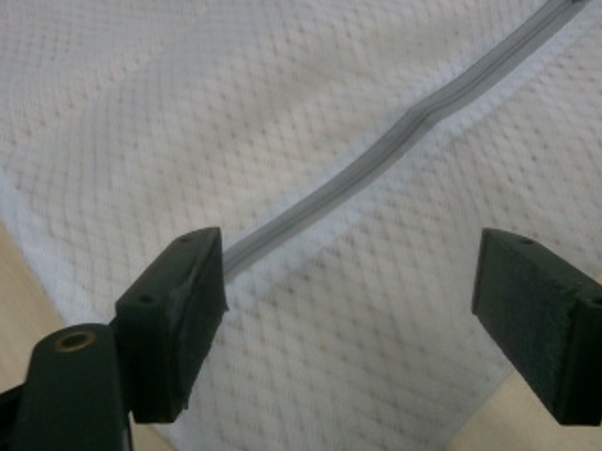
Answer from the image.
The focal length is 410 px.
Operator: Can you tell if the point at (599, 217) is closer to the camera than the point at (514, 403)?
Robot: No
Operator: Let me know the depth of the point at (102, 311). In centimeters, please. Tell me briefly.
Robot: From the lens, the point at (102, 311) is about 14.4 centimeters away.
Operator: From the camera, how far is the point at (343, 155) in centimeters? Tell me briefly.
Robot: The distance from the camera to the point at (343, 155) is 16.2 centimeters.
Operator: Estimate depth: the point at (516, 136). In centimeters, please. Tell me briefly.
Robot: The depth of the point at (516, 136) is 15.9 centimeters.
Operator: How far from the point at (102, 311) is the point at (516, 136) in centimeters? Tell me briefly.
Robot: Straight-line distance, the point at (516, 136) to the point at (102, 311): 16.9 centimeters.
